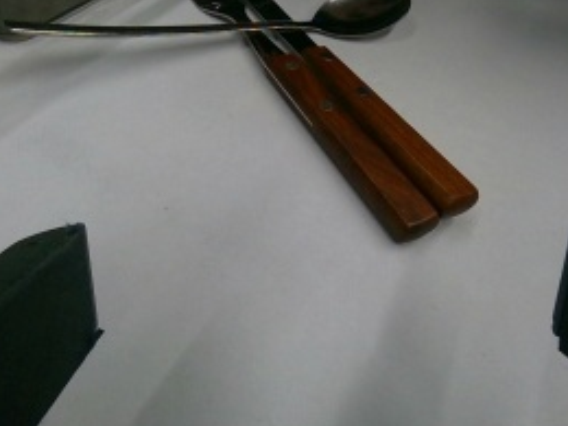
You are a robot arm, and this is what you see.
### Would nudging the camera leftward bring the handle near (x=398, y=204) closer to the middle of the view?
no

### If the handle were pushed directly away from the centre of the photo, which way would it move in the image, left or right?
right

